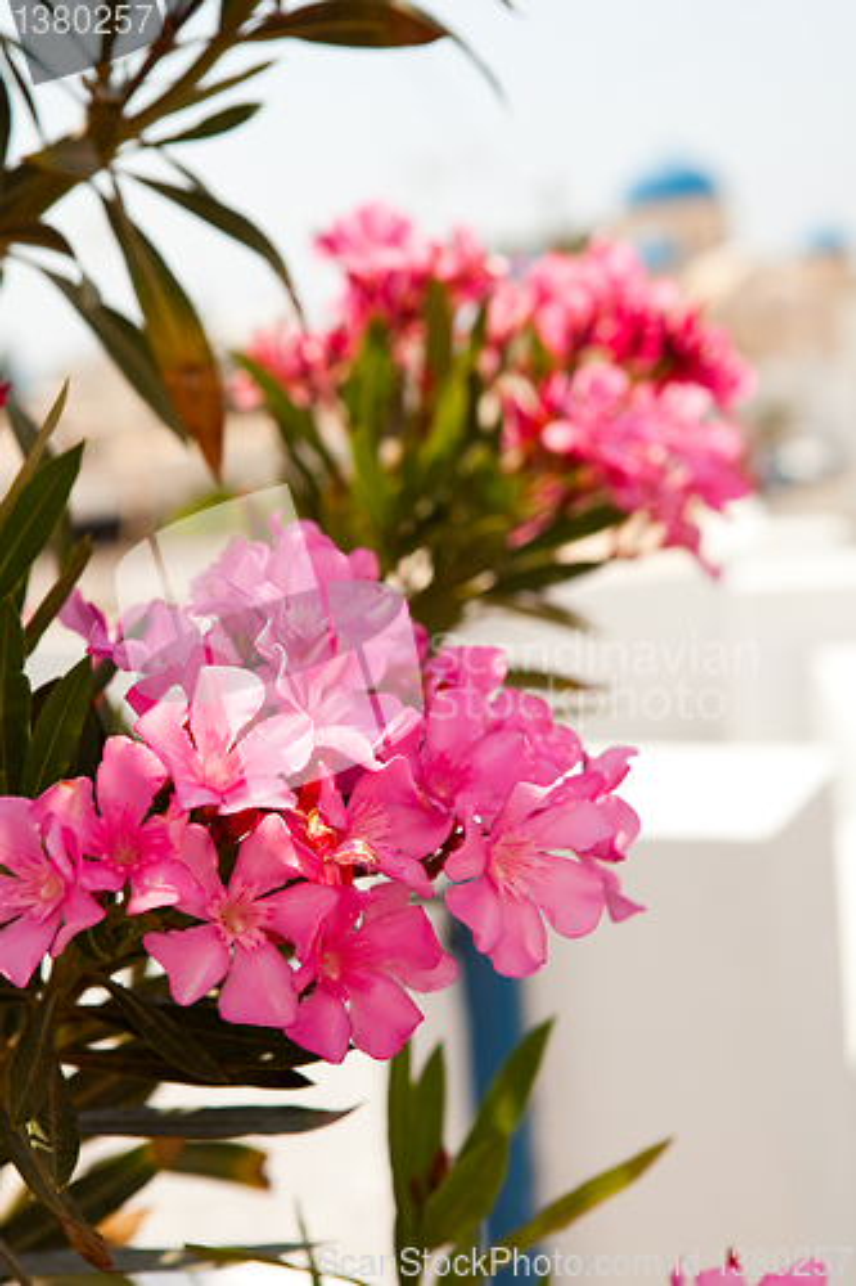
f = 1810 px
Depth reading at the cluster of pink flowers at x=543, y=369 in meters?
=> Approximately 0.888 m.
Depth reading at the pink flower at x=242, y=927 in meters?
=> Approximately 0.405 m.
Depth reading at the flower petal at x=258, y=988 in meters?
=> Approximately 0.404 m.
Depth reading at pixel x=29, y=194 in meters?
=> Approximately 0.514 m.
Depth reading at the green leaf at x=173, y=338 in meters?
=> Approximately 0.517 m.
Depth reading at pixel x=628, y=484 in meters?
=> Approximately 0.804 m.
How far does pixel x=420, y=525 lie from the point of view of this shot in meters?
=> The depth is 0.821 m.
